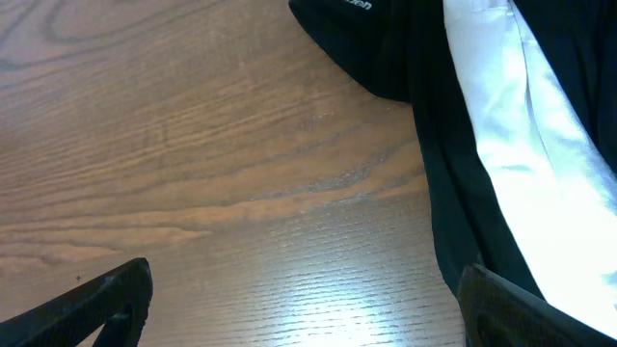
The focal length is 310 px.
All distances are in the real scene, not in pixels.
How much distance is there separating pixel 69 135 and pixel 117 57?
96 mm

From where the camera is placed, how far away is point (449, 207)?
0.20 metres

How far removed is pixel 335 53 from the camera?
23.6 cm

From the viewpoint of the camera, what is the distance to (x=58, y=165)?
324 mm

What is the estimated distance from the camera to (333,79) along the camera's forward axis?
241 millimetres

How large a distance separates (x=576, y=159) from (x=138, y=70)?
0.35 metres

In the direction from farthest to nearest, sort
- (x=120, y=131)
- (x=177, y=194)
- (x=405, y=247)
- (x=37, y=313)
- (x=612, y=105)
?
(x=120, y=131), (x=177, y=194), (x=405, y=247), (x=612, y=105), (x=37, y=313)

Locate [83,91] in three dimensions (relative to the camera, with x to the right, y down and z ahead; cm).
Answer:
(-22.6, -8.2, 31.6)

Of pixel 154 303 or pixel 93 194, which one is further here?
pixel 93 194

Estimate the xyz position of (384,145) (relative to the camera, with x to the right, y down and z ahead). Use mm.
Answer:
(58, -20, 229)

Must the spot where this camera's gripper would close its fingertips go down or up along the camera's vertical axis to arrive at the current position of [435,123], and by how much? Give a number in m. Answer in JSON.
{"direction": "up", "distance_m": 0.066}

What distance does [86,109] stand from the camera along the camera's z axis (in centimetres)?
31.4

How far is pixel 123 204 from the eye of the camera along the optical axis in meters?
0.30

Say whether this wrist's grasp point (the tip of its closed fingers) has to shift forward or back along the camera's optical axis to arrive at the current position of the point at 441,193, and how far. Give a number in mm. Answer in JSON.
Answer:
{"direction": "forward", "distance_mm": 111}

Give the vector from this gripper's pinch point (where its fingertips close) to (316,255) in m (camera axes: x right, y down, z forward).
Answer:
(0.009, 0.030, 0.148)

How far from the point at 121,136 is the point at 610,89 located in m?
0.36

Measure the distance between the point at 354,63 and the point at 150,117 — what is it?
0.631 feet

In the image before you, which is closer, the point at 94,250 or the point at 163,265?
the point at 163,265

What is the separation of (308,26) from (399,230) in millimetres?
168

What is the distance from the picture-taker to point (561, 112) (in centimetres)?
17.8

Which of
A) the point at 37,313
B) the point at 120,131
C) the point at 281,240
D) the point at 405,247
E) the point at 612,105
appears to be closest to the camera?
the point at 37,313

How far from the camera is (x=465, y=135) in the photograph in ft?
0.65

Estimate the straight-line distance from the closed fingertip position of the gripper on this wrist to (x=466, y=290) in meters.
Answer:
0.05

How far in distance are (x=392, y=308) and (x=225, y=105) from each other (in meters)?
0.21

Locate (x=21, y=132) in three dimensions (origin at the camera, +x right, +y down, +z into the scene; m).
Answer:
(-0.312, -0.043, 0.340)

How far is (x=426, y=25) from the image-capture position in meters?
0.20

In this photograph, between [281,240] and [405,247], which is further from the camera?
[281,240]
